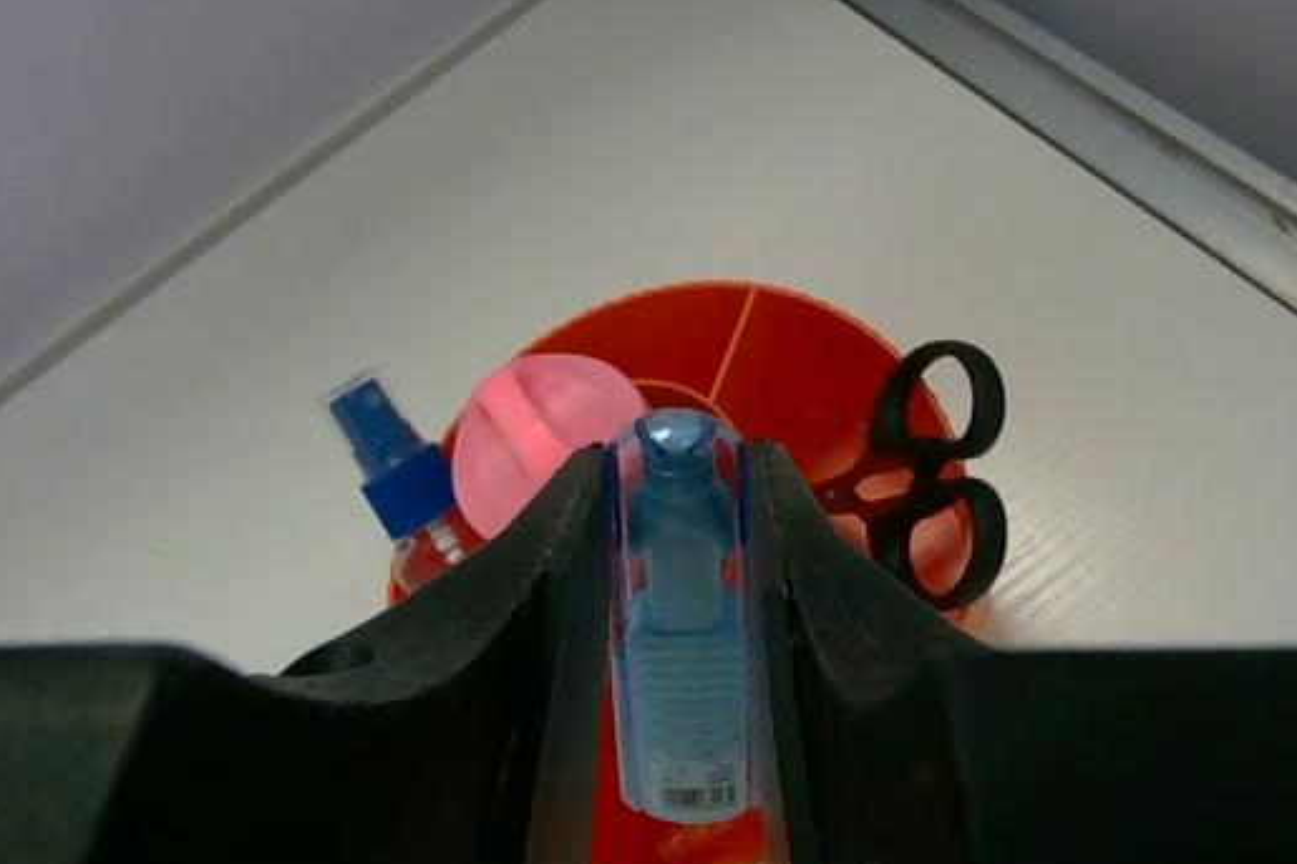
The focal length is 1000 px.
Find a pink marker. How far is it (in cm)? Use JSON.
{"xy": [532, 437], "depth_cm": 18.4}
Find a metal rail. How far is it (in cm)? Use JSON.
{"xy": [1142, 137], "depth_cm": 38.0}
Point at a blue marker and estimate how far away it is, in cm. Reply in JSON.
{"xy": [678, 641], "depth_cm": 15.3}
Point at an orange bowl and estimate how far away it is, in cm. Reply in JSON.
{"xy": [802, 363], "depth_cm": 25.8}
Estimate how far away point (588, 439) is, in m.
0.180
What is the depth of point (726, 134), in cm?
42.7
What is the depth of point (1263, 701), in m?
0.032
